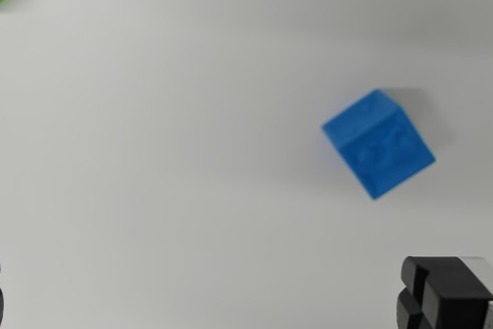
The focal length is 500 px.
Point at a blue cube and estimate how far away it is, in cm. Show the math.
Pixel: (374, 137)
Edges: (353, 105), (403, 180)
Size in pixels = √((403 - 353)² + (180 - 105)²) = 90 px
Real size ≈ 6.9 cm
Depth = focal length × real size / size in pixels = 500 × 6.9 / 90 = 38.3 cm
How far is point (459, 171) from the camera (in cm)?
42.8
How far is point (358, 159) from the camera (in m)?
0.373
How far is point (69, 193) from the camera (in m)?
0.432
